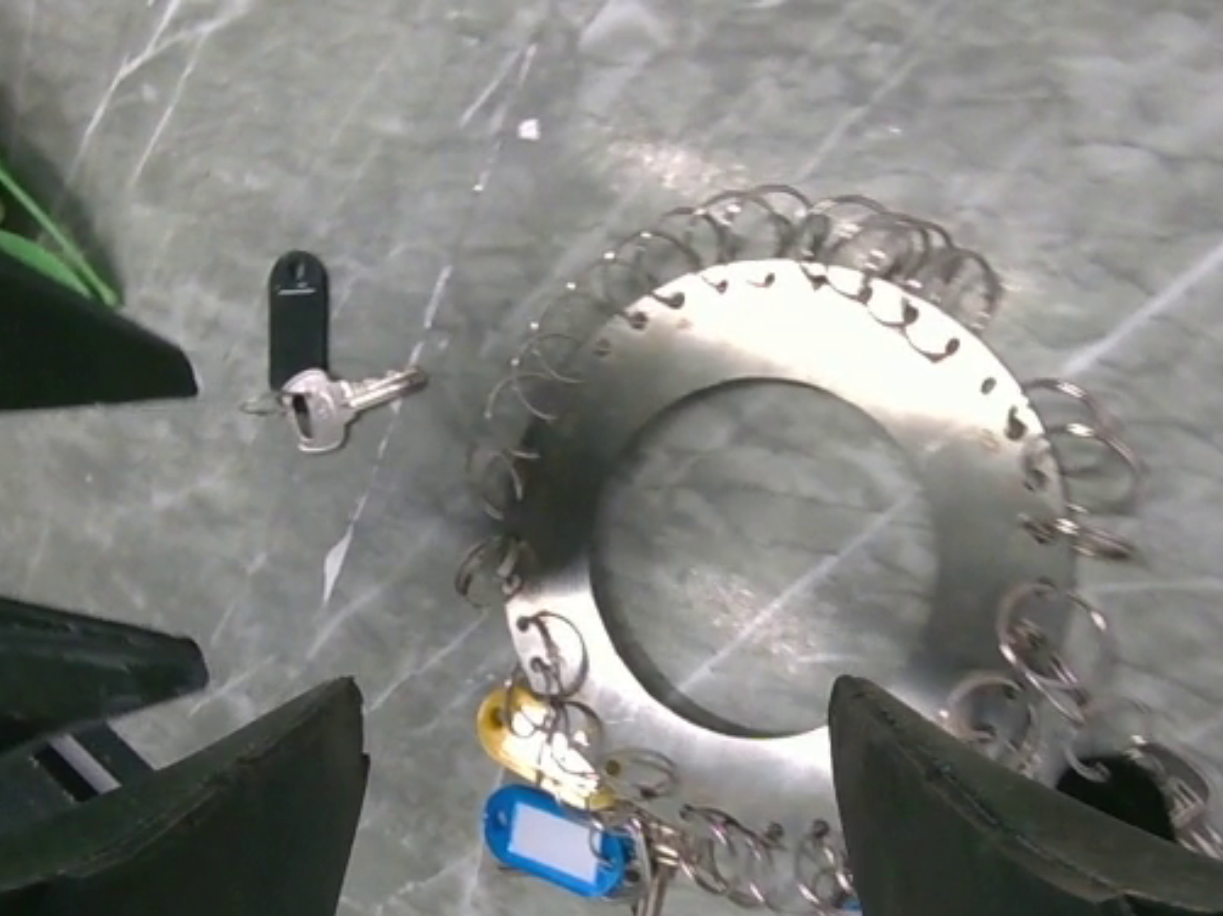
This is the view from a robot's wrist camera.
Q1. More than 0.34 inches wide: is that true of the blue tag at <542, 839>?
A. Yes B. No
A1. A.

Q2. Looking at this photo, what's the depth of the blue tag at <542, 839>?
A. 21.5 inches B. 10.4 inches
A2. B.

